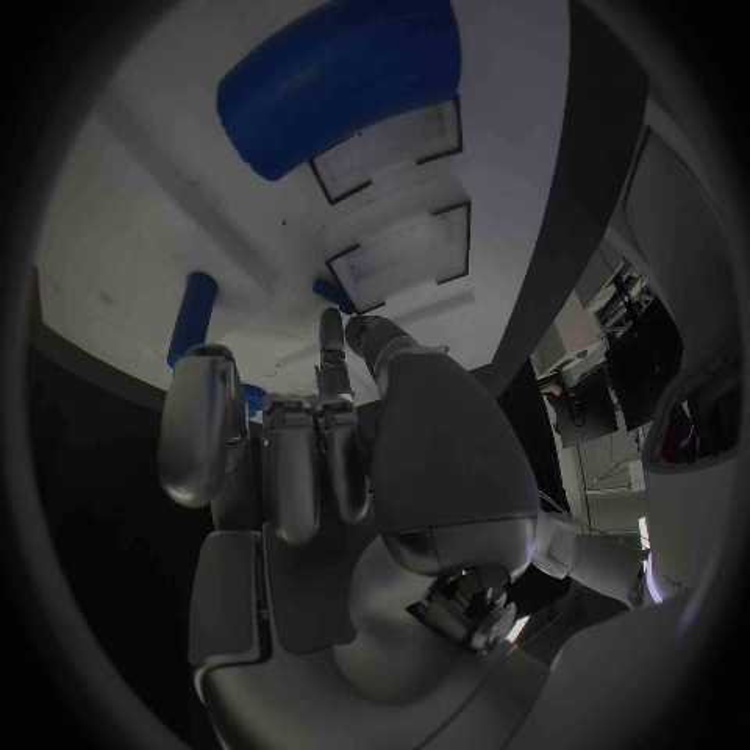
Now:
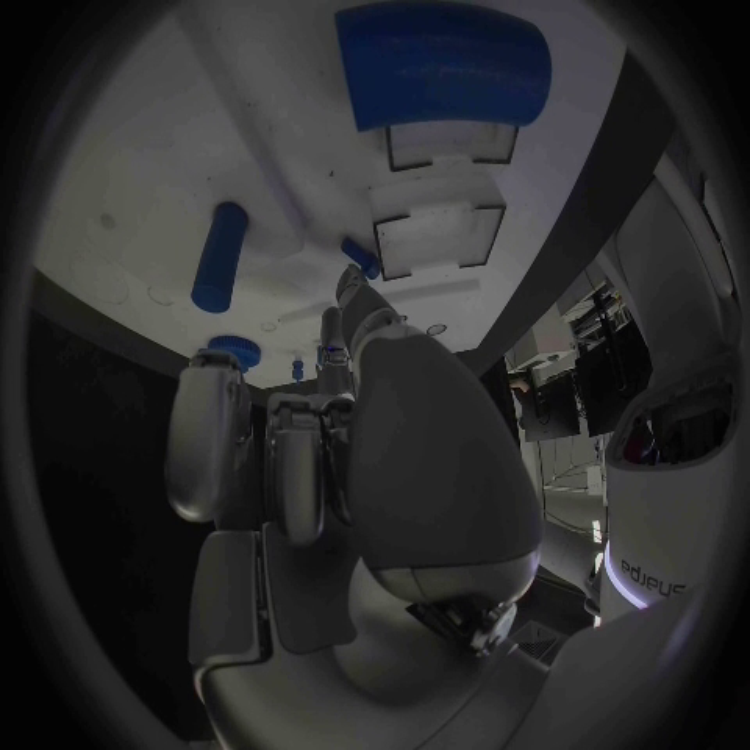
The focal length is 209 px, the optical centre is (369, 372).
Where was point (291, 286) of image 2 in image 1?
[279, 333]
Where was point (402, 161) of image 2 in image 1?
[340, 191]
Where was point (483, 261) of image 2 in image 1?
[464, 271]
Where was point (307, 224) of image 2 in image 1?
[276, 274]
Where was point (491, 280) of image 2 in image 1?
[488, 287]
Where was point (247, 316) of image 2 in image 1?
[247, 364]
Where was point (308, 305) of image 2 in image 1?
[301, 348]
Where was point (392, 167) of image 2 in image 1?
[331, 200]
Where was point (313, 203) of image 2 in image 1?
[276, 254]
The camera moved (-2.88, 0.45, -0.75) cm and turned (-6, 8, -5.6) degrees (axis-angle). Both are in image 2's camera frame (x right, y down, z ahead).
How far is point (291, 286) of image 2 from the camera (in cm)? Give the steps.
Match in image 1: (279, 333)
Lens distortion: too large to triangulate
Depth ≈ 14.7 cm
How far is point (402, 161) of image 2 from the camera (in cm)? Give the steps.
Match in image 1: (340, 191)
Lens distortion: too large to triangulate
Depth ≈ 7.0 cm
